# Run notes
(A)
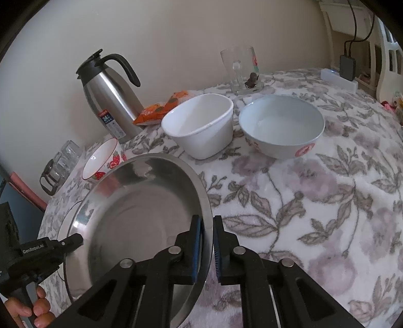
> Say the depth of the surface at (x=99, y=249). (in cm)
16.9 cm
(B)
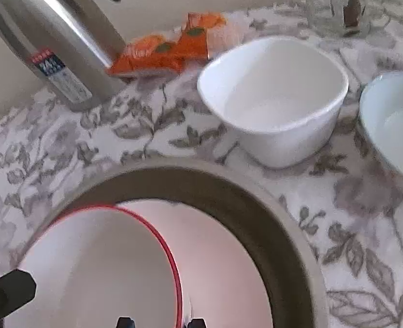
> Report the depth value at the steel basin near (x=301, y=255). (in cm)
14.2 cm
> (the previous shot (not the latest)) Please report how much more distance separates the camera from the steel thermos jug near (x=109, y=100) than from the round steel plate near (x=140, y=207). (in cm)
14.0 cm
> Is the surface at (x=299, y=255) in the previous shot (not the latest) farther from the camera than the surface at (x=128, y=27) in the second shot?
nope
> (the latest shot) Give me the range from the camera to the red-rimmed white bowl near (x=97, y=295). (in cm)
15.2 cm
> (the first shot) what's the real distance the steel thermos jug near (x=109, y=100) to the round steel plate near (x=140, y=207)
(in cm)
30.4 cm
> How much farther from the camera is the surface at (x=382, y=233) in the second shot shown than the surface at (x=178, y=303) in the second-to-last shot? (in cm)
8.8 cm
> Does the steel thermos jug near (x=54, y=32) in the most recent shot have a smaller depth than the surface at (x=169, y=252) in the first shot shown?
nope
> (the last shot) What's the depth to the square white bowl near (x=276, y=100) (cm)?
28.9 cm
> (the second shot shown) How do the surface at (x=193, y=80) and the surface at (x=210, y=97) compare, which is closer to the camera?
the surface at (x=210, y=97)
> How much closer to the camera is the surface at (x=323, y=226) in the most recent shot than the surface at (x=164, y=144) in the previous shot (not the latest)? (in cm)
11.4 cm
